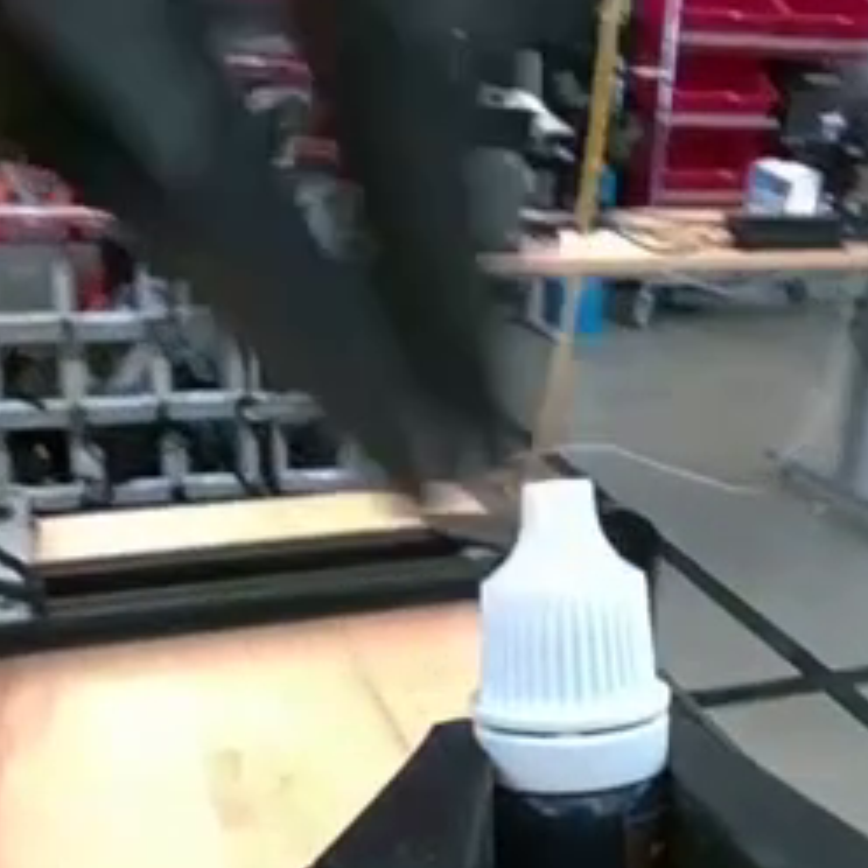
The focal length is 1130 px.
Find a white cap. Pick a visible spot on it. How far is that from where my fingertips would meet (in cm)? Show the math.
Where the fingertips would meet: at (563, 768), depth ≈ 10.9 cm
White cap: at (568, 712), depth ≈ 9.3 cm
Ahead = object depth − fingertip depth = 9.3 − 10.9 = -1.6 cm
Right of the fingertips ≈ -0.1 cm
Down from the fingertips ≈ -0.7 cm
Total distance = √(ahead² + right² + down²) = √((-1.6)² + (-0.1)² + (-0.7)²) = 1.7 cm
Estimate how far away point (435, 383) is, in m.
0.109
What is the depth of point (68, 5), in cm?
9.9
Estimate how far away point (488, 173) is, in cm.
11.1
